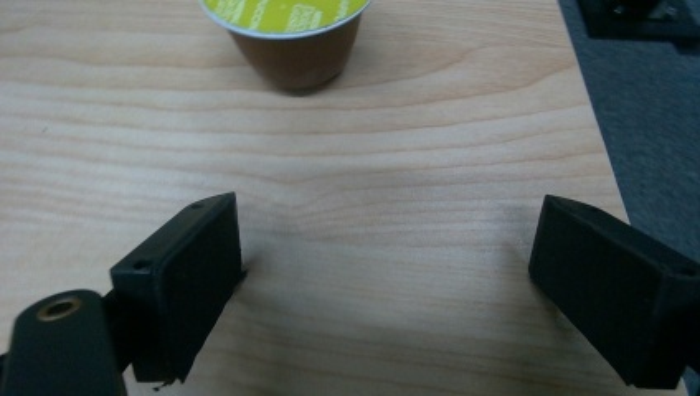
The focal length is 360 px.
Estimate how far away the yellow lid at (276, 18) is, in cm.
9.8
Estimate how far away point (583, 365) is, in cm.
8.9
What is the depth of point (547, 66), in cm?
13.6
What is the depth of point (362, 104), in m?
0.128
